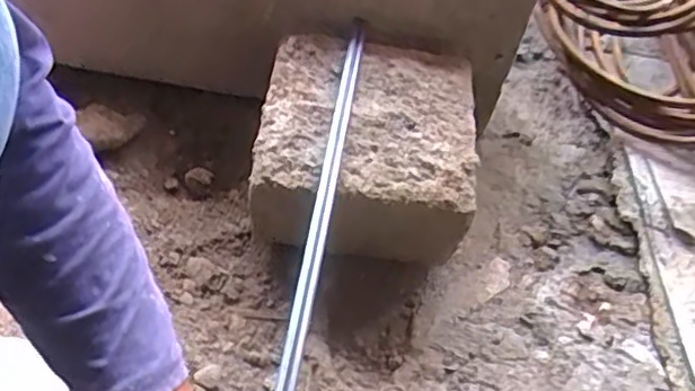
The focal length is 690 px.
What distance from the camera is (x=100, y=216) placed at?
1.190ft

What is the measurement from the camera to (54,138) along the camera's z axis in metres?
0.345

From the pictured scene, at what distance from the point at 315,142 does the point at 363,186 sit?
5.9 centimetres

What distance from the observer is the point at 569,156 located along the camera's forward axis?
81.1cm

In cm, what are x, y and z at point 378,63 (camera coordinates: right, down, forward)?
(3.0, -12.8, 67.4)

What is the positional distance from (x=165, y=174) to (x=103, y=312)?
1.208 ft

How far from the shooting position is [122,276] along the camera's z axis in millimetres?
364

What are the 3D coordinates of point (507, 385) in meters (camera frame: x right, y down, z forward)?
(0.141, 0.169, 0.607)

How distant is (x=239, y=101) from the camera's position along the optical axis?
0.732 metres

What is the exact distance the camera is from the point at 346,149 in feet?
2.004

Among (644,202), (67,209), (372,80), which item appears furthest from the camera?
(644,202)

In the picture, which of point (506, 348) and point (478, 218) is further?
point (478, 218)

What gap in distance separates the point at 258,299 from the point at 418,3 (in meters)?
0.334

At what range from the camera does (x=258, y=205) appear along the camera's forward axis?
2.043 ft

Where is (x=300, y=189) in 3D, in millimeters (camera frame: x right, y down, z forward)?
(-41, -5, 589)

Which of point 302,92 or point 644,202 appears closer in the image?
point 302,92

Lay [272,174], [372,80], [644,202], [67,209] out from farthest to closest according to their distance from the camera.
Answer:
[644,202] > [372,80] > [272,174] > [67,209]

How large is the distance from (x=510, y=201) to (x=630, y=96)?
157mm

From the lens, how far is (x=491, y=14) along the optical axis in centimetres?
70.2

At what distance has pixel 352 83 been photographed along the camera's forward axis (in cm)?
64.3

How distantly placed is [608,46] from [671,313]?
1.317 feet

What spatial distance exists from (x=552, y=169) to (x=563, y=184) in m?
0.026
